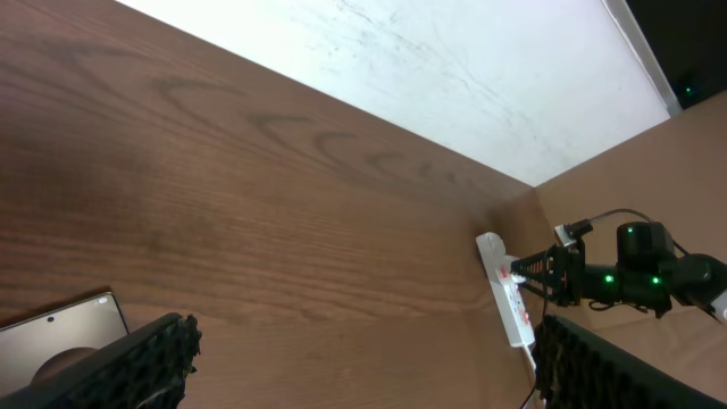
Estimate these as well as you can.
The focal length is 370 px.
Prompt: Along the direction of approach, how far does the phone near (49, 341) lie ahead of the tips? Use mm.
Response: 105 millimeters from the fingertips.

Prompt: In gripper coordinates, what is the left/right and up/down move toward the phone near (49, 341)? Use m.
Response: It's 0.209 meters to the left and 0.115 meters down.

